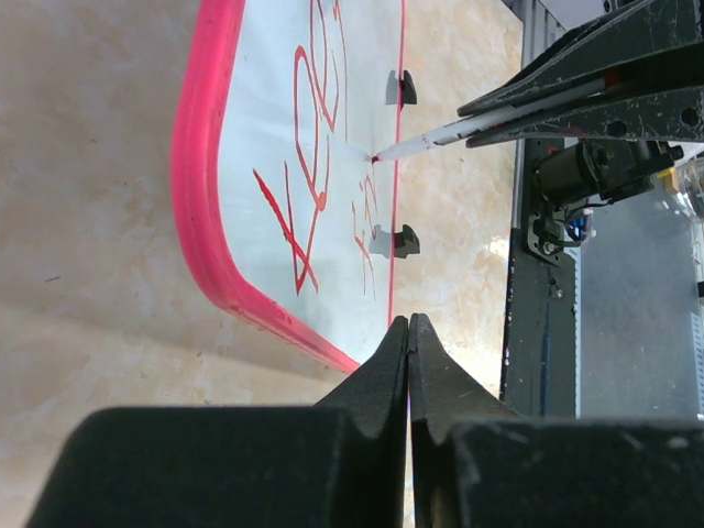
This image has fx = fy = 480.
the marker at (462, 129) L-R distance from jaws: right by 27 millimetres
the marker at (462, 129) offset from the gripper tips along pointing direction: 131 millimetres
